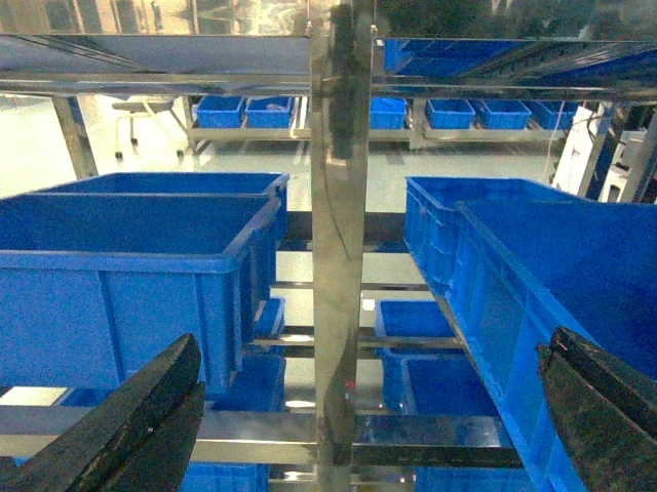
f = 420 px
From the wrist camera view, how far is the blue tray located at (x=108, y=276) from the fingertips, in m? -> 0.402 metres.
